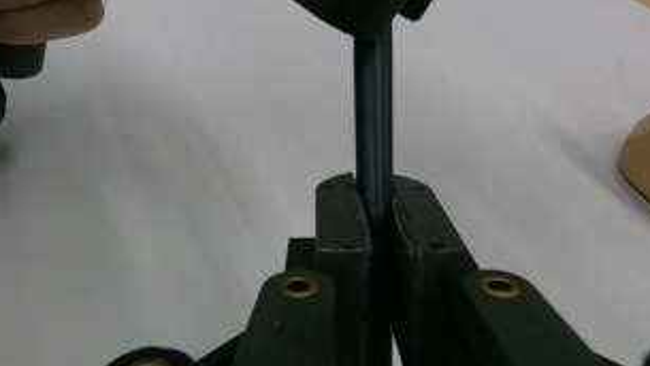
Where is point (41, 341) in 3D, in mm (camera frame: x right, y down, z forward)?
(-109, 61, 178)

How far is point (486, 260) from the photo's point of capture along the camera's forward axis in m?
0.21

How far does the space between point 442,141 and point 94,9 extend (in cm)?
18.3

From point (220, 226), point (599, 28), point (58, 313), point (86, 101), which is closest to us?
point (58, 313)

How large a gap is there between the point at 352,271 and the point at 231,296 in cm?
13.5

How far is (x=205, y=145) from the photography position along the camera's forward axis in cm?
25.1

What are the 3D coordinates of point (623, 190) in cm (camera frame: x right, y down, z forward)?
(16.3, 0.4, 24.9)

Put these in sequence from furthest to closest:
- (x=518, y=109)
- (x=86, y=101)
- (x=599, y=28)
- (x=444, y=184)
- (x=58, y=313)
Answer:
1. (x=599, y=28)
2. (x=518, y=109)
3. (x=86, y=101)
4. (x=444, y=184)
5. (x=58, y=313)

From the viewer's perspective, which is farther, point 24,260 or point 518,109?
point 518,109

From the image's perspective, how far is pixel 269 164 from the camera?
0.24 m

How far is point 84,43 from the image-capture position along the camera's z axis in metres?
0.30

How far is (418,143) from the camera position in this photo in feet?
0.86

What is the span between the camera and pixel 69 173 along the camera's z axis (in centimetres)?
23.3

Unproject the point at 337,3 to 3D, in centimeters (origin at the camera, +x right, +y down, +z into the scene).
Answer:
(0.2, -2.6, 6.7)

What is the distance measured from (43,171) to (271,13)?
0.629ft

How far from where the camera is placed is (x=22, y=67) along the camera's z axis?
0.595 feet

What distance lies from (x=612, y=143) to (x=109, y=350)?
28.6 cm

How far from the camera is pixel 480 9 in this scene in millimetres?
369

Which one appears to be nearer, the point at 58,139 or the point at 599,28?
the point at 58,139

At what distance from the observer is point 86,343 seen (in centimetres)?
17.9

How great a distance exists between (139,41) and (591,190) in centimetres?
29.1

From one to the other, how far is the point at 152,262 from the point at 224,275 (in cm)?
3.3

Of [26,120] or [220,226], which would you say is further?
[26,120]
